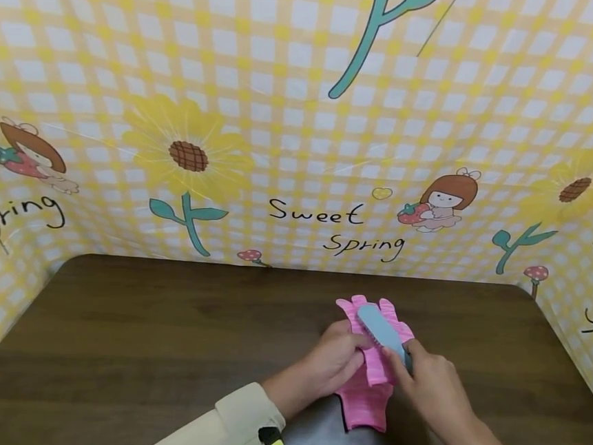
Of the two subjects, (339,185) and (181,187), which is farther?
(181,187)

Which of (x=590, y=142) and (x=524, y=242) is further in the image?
(x=524, y=242)

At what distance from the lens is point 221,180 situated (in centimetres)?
51.6

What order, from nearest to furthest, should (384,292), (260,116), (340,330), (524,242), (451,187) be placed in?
(260,116), (340,330), (451,187), (524,242), (384,292)

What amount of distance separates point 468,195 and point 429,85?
234 millimetres

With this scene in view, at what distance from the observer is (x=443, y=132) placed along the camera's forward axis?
17.19 inches

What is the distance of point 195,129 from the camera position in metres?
0.453

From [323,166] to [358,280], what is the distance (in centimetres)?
37.4

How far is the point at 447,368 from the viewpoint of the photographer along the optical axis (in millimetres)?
413

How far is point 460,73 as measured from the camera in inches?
14.87

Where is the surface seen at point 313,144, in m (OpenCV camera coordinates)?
(0.023, -0.116, 0.447)

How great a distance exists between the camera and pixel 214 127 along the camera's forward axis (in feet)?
1.443

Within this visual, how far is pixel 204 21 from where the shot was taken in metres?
0.339

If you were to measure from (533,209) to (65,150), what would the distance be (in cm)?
74.6

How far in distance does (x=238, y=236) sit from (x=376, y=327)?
30.3 cm

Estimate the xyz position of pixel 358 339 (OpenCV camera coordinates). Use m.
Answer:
(0.087, 0.180, 0.465)

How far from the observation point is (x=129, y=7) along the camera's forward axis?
1.143 ft

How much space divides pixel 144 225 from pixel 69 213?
14.8cm

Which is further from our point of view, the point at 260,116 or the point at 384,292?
the point at 384,292

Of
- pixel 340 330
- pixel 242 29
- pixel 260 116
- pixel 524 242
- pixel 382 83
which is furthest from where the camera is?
pixel 524 242

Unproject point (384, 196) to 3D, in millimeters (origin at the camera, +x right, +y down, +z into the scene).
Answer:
(139, -46, 522)

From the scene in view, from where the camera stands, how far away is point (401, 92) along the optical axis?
38.9 cm

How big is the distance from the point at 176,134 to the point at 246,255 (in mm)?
305
